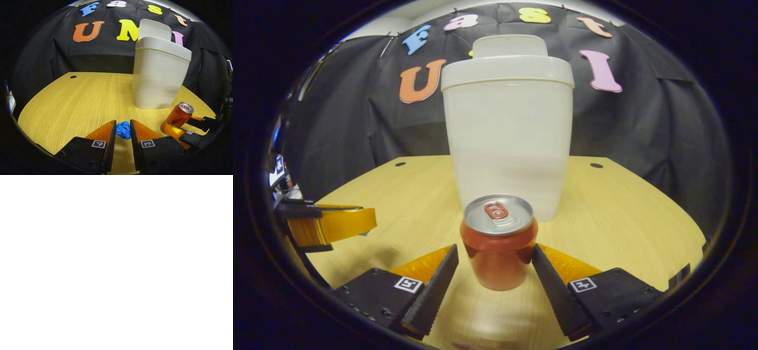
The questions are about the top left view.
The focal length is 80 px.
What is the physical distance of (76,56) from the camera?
0.57 m

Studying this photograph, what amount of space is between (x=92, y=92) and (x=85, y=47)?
1.561ft

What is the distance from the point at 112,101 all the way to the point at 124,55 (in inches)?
17.97

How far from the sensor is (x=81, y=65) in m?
0.62

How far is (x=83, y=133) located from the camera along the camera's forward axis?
0.16 metres

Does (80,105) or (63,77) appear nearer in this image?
(80,105)

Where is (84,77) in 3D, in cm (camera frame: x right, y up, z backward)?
(-23.3, 7.8, -52.0)

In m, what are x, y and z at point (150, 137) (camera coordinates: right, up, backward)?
(0.041, -0.071, -0.071)

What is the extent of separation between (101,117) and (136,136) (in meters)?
0.17

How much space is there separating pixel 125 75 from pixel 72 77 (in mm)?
412

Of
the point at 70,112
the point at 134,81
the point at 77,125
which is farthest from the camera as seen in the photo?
the point at 134,81

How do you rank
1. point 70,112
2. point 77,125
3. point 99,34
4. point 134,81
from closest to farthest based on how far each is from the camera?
point 77,125 < point 70,112 < point 134,81 < point 99,34

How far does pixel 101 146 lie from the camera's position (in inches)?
2.13

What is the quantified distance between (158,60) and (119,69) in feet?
1.59

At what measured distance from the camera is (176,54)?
5.94 inches

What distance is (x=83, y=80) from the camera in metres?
0.48

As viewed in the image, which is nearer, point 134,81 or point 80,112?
point 80,112

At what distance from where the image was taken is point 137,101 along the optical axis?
264 millimetres

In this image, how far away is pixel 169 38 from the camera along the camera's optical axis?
0.25 meters

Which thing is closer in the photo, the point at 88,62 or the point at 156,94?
the point at 156,94

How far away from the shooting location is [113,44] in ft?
1.77

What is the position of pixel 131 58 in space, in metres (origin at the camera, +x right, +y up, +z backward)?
(0.120, 0.270, -0.579)

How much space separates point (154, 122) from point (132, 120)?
0.13 metres
